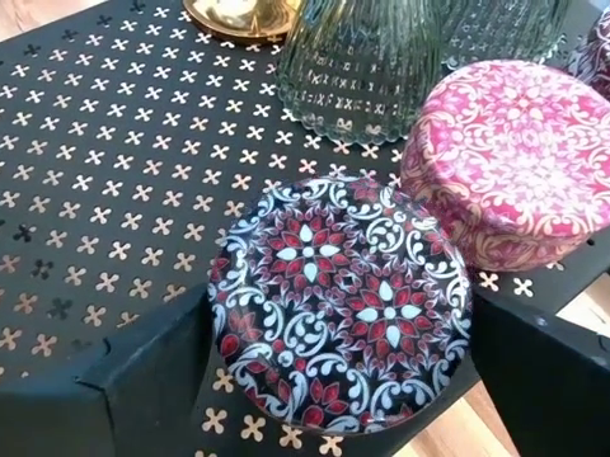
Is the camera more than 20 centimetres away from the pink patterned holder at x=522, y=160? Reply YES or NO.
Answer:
NO
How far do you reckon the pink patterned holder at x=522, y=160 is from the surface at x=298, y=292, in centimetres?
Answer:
6.8 centimetres
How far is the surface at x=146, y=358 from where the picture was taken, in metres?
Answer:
0.068 metres
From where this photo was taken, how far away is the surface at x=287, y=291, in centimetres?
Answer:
8.8 centimetres
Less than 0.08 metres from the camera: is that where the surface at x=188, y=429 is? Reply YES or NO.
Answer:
NO
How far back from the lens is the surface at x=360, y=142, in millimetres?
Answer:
158 millimetres
